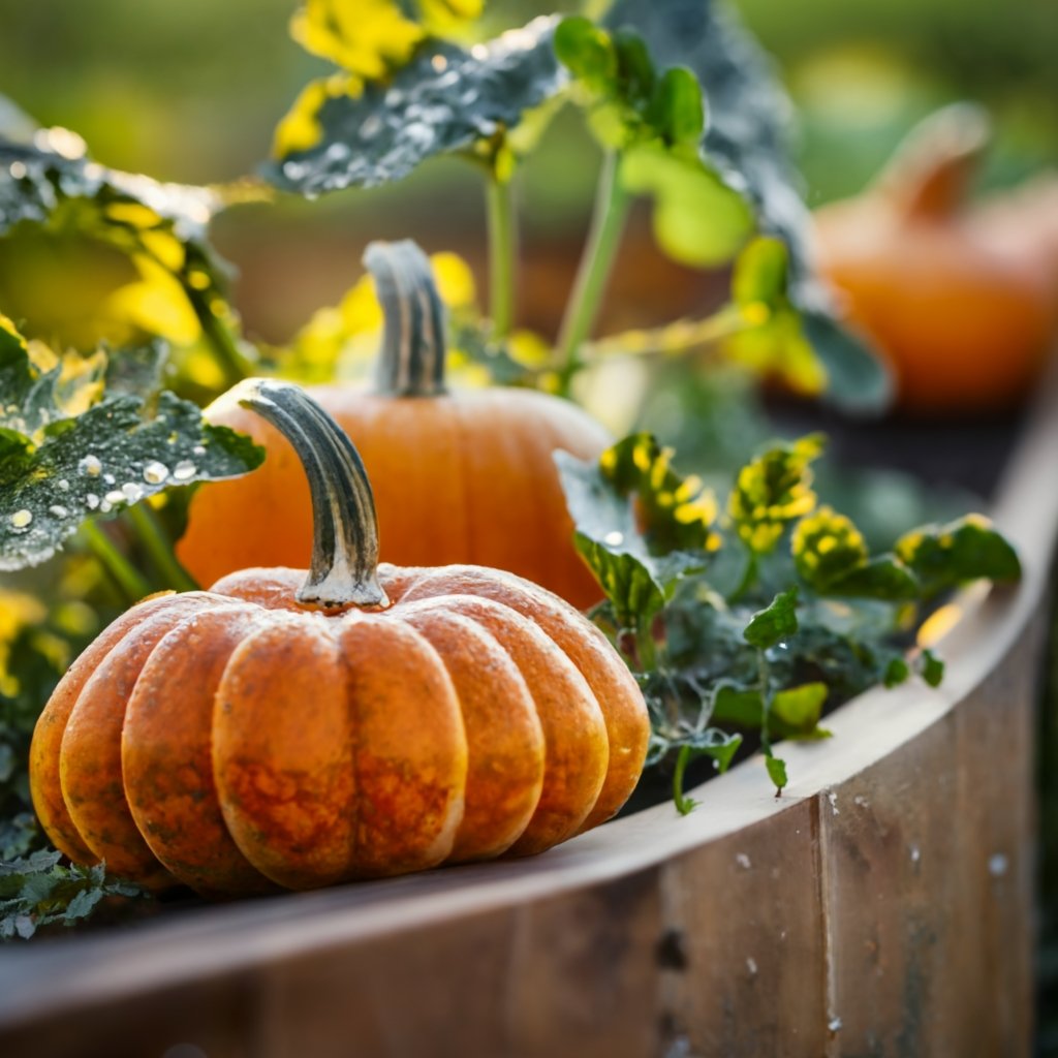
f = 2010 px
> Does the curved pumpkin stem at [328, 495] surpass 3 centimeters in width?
no
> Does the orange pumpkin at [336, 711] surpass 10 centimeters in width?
yes
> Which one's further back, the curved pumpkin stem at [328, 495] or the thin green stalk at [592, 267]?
thin green stalk
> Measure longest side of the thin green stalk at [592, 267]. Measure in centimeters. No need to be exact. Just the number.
11
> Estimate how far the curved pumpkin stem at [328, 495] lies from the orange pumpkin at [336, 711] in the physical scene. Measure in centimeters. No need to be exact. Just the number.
8
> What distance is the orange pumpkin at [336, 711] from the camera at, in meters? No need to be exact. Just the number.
0.56
